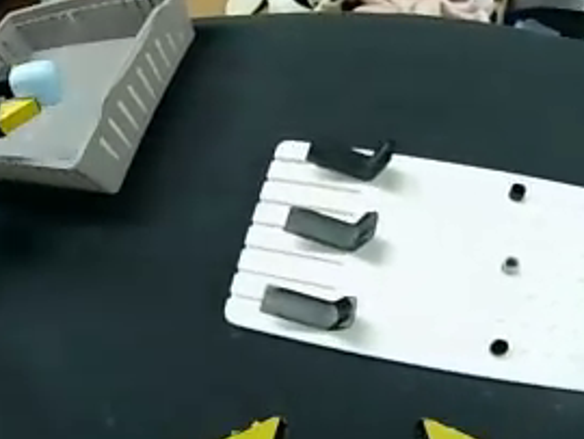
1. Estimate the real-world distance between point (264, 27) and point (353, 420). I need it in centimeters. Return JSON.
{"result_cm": 40.5}
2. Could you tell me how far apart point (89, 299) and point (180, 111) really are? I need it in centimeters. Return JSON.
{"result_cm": 20.5}
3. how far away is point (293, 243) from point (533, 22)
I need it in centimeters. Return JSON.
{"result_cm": 111.0}
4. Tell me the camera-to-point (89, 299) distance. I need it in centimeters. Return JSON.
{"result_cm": 38.6}
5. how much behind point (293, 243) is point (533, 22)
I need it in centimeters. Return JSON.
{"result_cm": 69.8}
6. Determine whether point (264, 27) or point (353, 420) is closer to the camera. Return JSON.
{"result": "point (353, 420)"}
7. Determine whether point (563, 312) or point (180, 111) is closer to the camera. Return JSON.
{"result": "point (563, 312)"}
